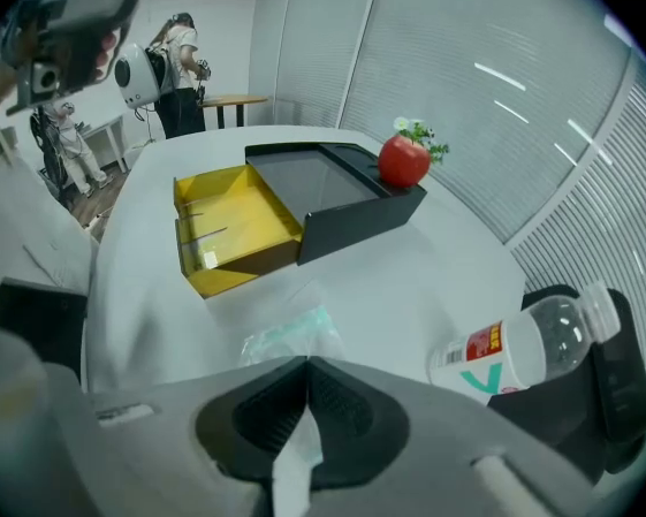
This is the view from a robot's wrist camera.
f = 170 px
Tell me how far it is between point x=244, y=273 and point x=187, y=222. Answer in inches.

Around 5.5in.

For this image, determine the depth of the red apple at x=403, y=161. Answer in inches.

8.7in or so.

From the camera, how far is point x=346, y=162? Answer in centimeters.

Approximately 28.0cm.

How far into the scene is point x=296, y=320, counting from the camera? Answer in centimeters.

About 17.3cm from the camera.

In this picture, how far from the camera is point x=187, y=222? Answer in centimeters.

About 21.1cm.

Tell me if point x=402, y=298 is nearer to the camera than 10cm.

No.

